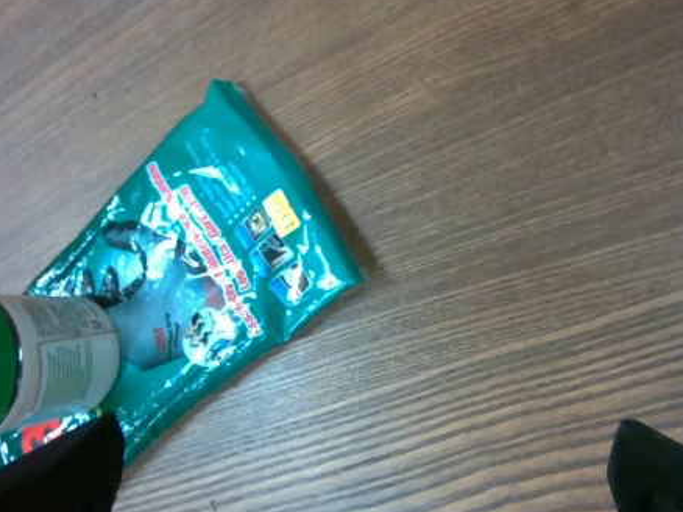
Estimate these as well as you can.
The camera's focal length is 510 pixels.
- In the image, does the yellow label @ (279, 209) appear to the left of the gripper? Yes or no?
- Yes.
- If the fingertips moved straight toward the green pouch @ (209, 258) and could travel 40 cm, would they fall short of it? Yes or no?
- No.
